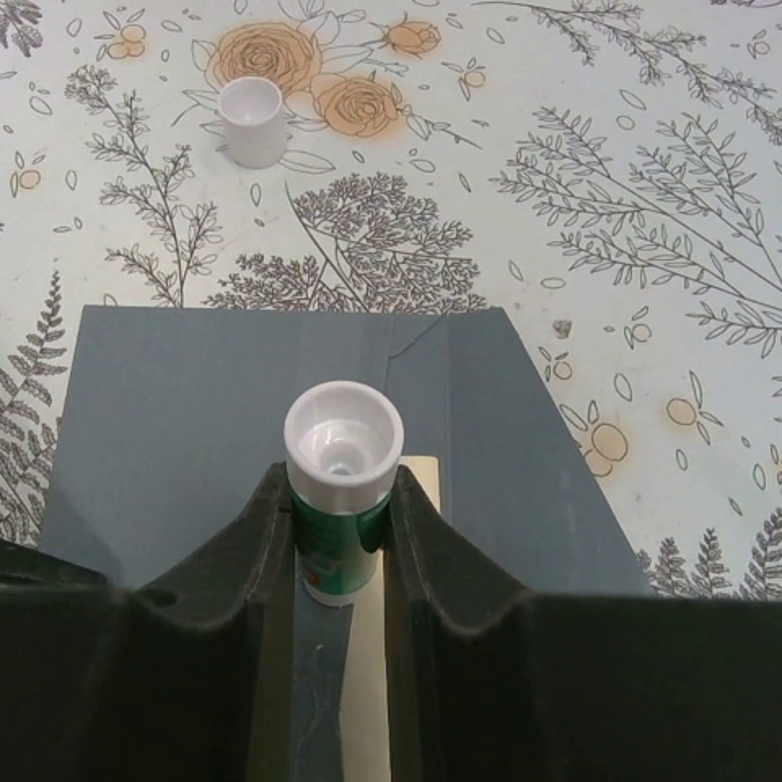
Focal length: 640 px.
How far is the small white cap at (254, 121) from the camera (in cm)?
19.9
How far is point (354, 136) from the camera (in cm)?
22.0
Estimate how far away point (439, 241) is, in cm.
20.4
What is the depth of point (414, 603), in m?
0.07
